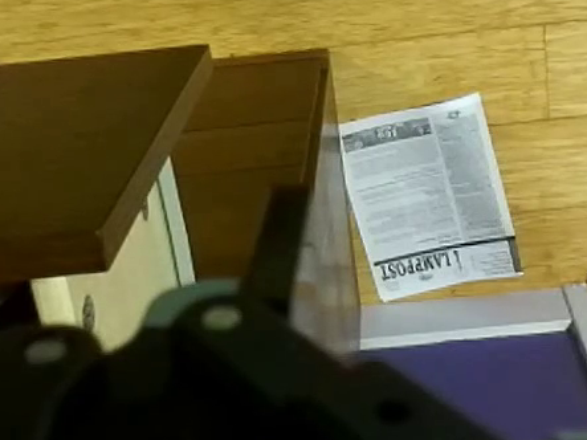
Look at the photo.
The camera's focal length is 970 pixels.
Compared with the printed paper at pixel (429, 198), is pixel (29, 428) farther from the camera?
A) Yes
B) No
B)
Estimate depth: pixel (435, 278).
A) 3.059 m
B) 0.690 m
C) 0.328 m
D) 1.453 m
D)
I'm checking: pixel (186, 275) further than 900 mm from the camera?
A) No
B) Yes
A)
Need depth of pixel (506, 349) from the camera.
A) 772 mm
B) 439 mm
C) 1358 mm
C)
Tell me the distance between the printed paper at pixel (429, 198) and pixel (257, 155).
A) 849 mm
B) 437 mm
B)
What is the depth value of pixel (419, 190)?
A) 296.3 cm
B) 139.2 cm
B)
